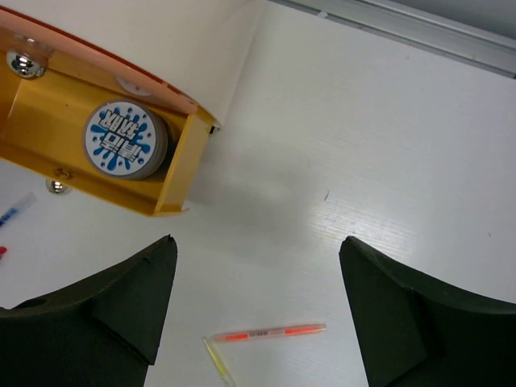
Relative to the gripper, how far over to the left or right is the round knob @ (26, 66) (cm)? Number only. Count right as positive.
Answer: -15.4
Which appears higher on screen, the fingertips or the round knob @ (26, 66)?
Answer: the round knob @ (26, 66)
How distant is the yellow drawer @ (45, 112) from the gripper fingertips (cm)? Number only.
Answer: 30.7
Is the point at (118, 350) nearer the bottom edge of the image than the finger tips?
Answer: yes
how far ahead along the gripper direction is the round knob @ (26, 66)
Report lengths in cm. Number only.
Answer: 12.2
